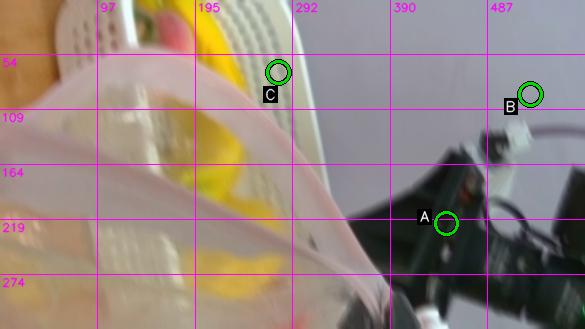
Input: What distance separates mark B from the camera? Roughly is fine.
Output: 27 inches
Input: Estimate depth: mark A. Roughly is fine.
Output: 18 inches
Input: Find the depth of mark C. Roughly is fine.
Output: 26 inches
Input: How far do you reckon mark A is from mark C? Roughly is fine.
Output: 10 inches
